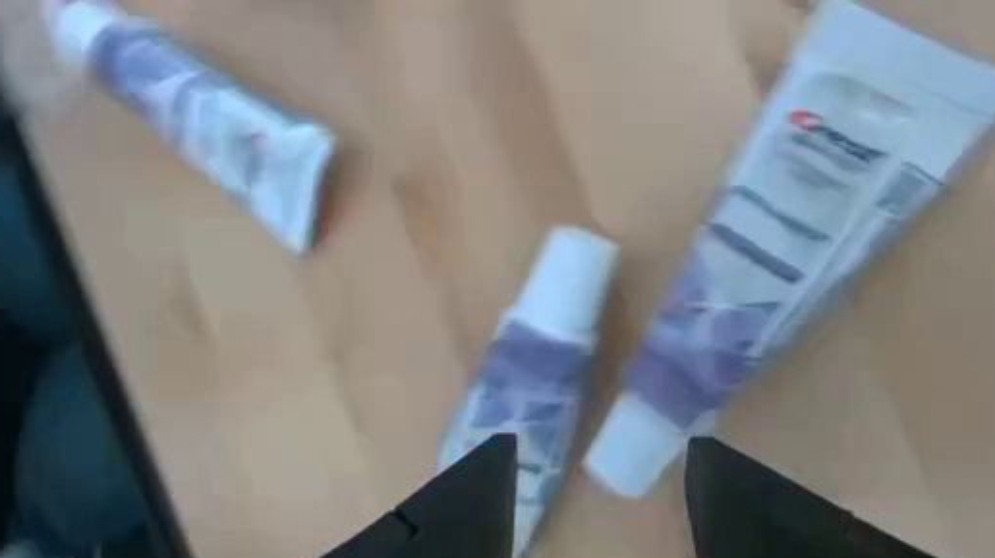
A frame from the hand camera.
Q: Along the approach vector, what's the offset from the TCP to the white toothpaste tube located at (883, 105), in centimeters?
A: 3 cm from the fingertips.
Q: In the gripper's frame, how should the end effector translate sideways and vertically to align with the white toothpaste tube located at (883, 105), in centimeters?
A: Go 5 cm right and 6 cm up.
